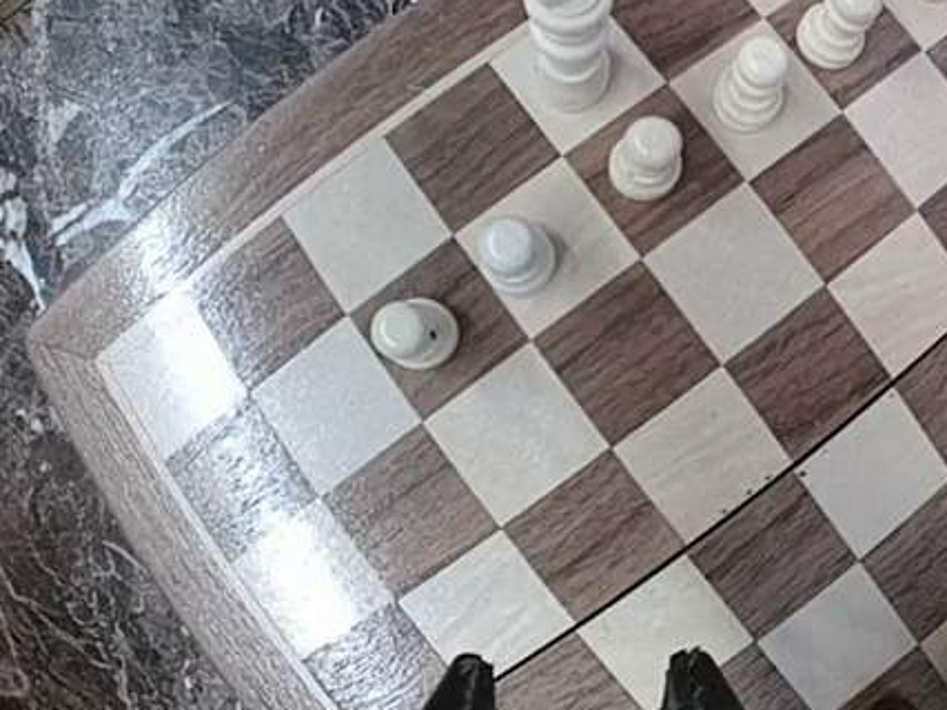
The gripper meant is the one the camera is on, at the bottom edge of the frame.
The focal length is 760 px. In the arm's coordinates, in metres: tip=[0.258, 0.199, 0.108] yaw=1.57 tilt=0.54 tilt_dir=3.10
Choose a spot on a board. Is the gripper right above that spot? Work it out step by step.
Board: pixel (799, 416)
Where the gripper would land: (574, 564)
Error right in the picture ~ 0.051 m
Error up in the picture ~ 0.033 m
Picture right, in the arm's axes = (cos(yaw), sin(yaw)) = (cos(1.57), sin(1.57)) = (0.001, 1.000)
Picture up, in the arm's axes = (-sin(yaw), cos(yaw)) = (-1.000, 0.001)
Move = error right * picture right + error up * picture up = 0.051 * (0.001, 1.000) + 0.033 * (-1.000, 0.001) = (-0.033, 0.051) m
New position = tip + move = (0.258, 0.199) + (-0.033, 0.051) = (0.225, 0.250) m
Distance to move = sqrt((-0.033)**2 + 0.051**2) = 0.061 m
Lined up (within 0.02 m)? 0.061 >= 0.02, so no
